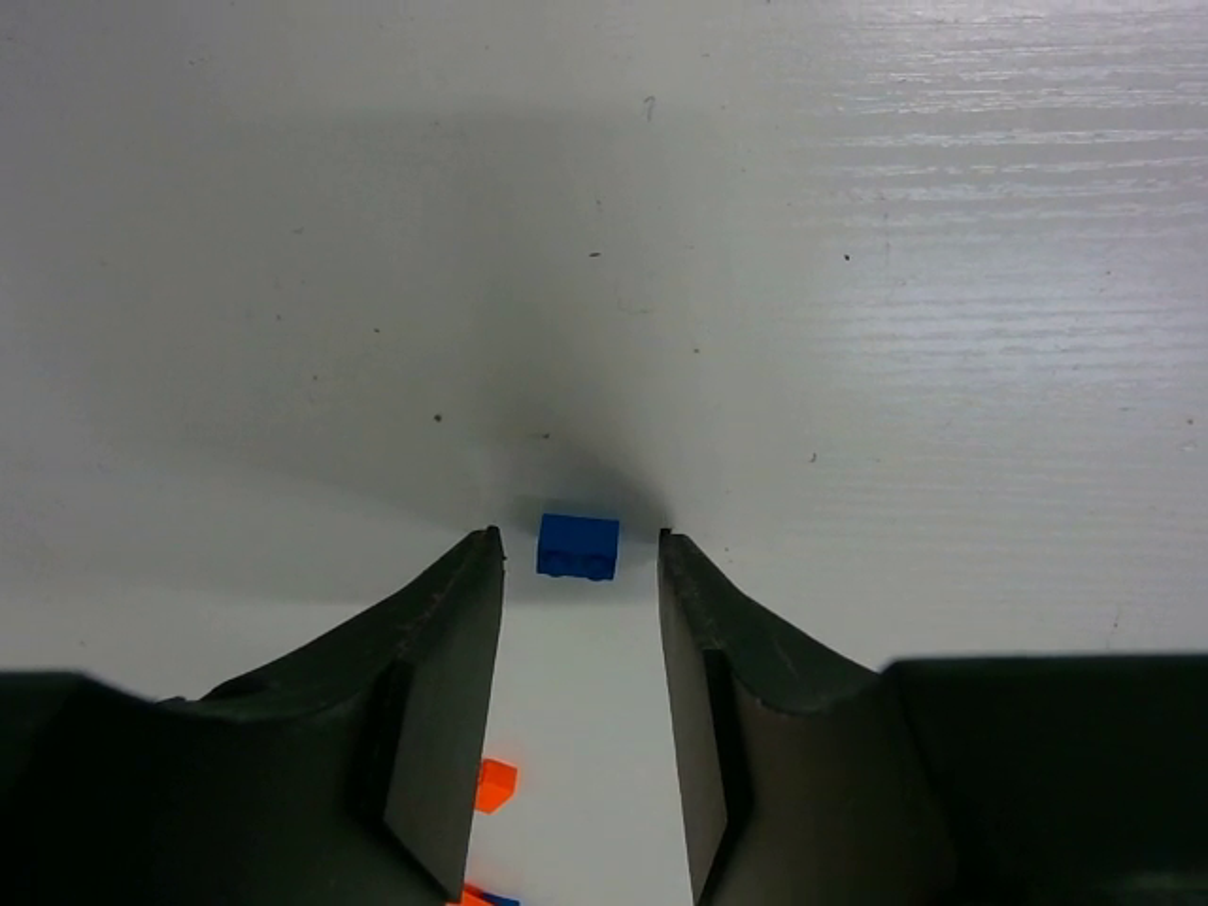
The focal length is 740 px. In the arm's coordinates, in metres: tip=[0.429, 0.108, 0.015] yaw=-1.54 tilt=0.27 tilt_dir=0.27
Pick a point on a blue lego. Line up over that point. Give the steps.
Blue lego: pixel (576, 546)
Spot straight below the gripper: (577, 546)
Error right in the image ≈ 0.000 m
Error up in the image ≈ 0.002 m
Image right, in the arm's axes = (cos(yaw), sin(yaw)) = (cos(-1.54), sin(-1.54)) = (0.031, -1.000)
Image up, in the arm's axes = (-sin(yaw), cos(yaw)) = (1.000, 0.031)
Move = error right × image right + error up × image up = 0.000 × (0.031, -1.000) + 0.002 × (1.000, 0.031) = (0.002, 0.000) m
Target = tip + move = (0.429, 0.108) + (0.002, 0.000) = (0.431, 0.108) m
Length of the move = √(0.002² + 0.000²) = 0.002 m
Lined up already (within 0.02 m)? 0.002 < 0.02, so yes
